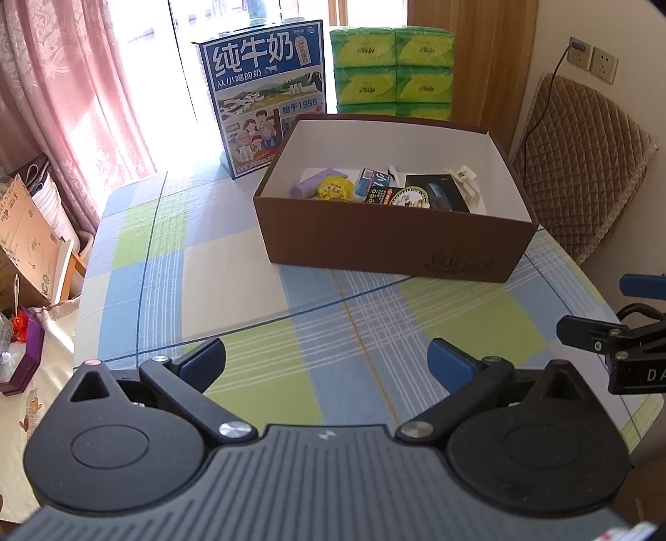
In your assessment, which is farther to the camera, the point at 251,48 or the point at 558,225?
the point at 558,225

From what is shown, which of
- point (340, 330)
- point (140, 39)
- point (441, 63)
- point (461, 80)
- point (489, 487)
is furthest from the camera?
point (140, 39)

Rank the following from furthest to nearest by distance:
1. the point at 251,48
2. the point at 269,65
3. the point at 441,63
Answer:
the point at 441,63
the point at 269,65
the point at 251,48

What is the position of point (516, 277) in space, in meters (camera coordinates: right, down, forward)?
(0.280, 0.019, 0.397)

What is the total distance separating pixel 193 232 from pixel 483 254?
448mm

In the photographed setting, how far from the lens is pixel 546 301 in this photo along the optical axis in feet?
1.19

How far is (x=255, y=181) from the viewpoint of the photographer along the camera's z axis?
0.57 meters

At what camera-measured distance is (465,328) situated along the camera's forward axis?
1.167 ft

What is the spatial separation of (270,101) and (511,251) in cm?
46.9

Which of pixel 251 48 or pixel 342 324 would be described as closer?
pixel 342 324

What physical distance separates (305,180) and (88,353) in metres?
0.46

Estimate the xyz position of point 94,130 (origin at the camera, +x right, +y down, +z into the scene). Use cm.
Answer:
(-113.1, -65.4, 108.6)

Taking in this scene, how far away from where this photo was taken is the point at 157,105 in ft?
3.84

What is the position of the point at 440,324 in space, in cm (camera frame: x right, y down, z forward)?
(14.1, 7.4, 36.4)

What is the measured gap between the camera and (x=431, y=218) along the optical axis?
0.33 meters

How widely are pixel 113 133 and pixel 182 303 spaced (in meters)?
1.33

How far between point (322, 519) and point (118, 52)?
1543mm

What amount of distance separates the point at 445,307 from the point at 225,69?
498mm

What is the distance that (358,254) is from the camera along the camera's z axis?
395 mm

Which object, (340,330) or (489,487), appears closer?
(489,487)

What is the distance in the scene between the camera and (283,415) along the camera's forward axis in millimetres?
303

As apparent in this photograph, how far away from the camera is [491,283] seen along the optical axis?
395 mm

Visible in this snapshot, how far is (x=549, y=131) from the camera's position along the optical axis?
698 mm
